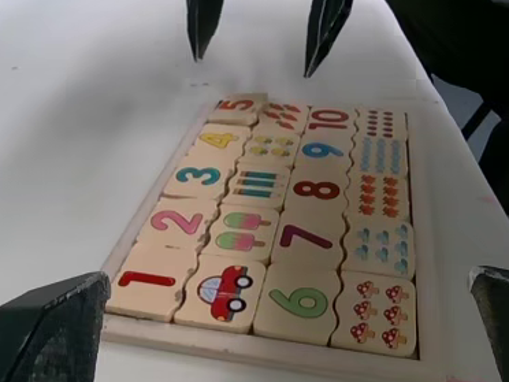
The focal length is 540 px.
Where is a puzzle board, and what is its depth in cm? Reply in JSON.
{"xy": [275, 249], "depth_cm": 21.9}
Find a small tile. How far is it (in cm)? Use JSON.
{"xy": [153, 274], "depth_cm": 20.9}
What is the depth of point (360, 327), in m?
0.186
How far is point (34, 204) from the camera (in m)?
0.256
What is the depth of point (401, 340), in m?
0.182
